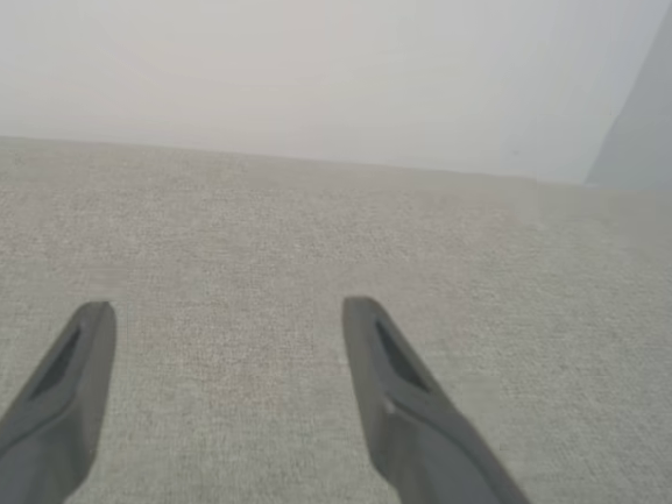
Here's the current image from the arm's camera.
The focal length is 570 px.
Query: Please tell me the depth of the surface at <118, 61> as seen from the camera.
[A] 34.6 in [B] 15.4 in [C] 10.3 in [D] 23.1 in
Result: D
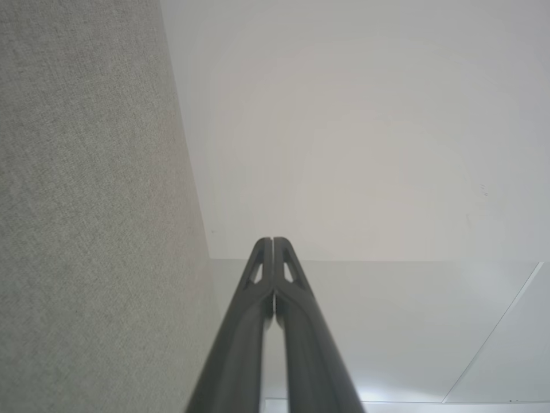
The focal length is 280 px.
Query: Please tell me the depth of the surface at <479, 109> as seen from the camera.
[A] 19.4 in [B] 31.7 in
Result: A
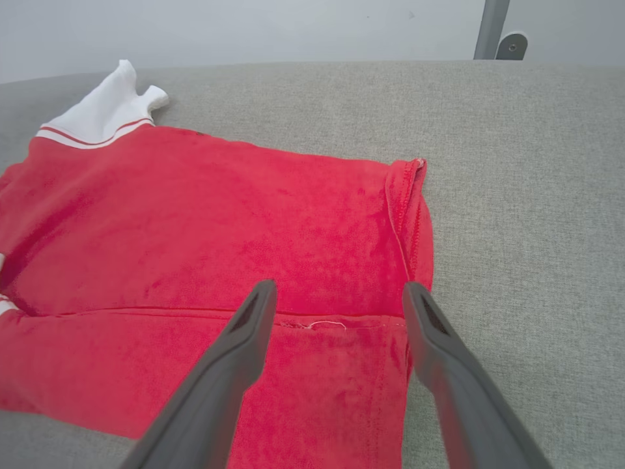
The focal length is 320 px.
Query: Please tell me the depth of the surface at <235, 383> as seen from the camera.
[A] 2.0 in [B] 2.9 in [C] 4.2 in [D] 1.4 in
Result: B
